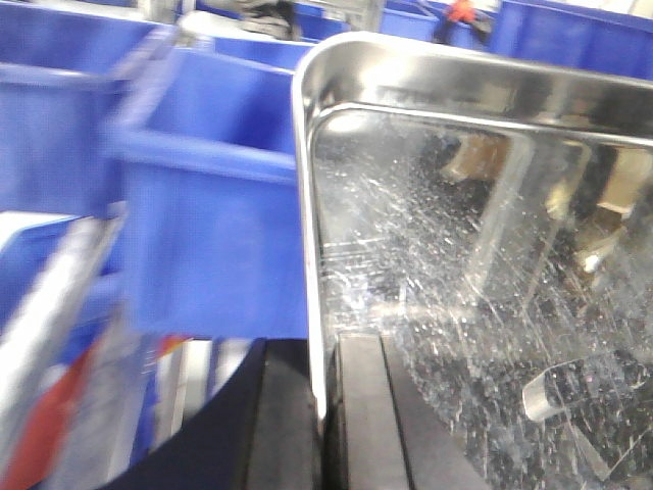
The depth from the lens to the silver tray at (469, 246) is 19.0 centimetres.
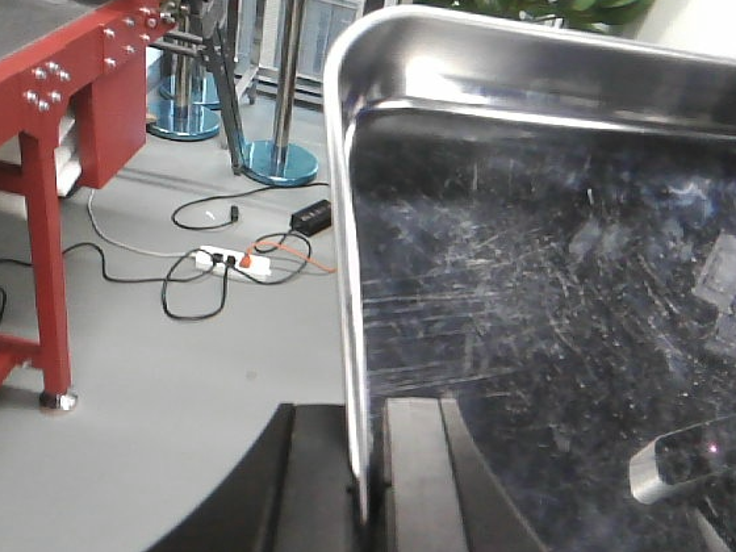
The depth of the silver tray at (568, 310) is 18.9 centimetres.
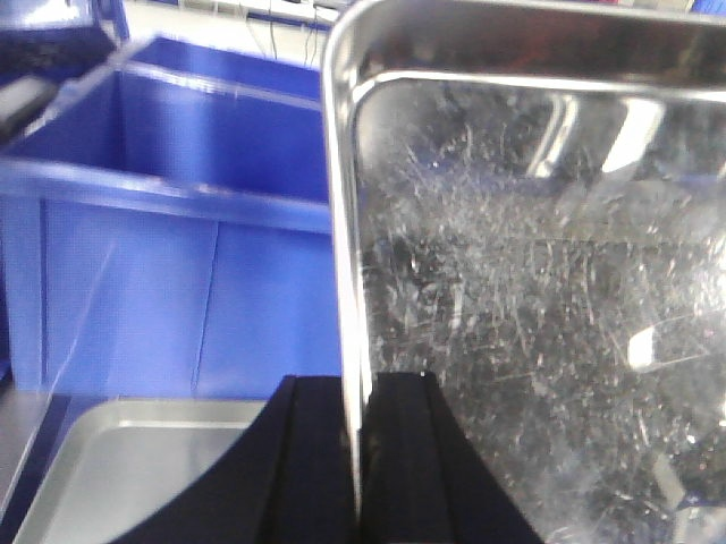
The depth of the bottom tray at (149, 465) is 38.2 centimetres.
